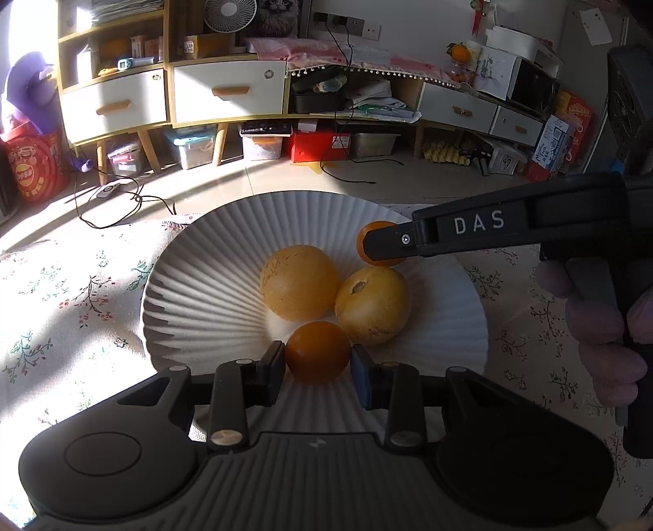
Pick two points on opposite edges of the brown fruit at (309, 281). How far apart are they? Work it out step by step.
Actual size ≈ 4.8 cm
Endpoints: (260, 286), (339, 279)
Size in the image = √((339 - 260)² + (286 - 279)²) = 79 px
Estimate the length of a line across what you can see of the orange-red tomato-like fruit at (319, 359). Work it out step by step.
Actual size ≈ 3.0 cm
Endpoints: (310, 322), (325, 382)
Size in the image = √((325 - 310)² + (382 - 322)²) = 62 px
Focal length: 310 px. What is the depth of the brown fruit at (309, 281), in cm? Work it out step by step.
Distance from the camera = focal length × actual size / size in the image = 310 × 4.8 / 79 = 18.8 cm
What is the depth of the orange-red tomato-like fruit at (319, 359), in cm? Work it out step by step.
Distance from the camera = focal length × actual size / size in the image = 310 × 3.0 / 62 = 15.0 cm
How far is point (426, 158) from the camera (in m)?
1.261
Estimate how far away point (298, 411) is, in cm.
13.6
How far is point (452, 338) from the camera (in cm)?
16.7
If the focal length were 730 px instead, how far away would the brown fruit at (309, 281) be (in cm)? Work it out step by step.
Distance from the camera = focal length × actual size / size in the image = 730 × 4.8 / 79 = 44.4 cm
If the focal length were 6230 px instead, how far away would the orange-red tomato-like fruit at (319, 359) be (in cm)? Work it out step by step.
Distance from the camera = focal length × actual size / size in the image = 6230 × 3.0 / 62 = 301.5 cm
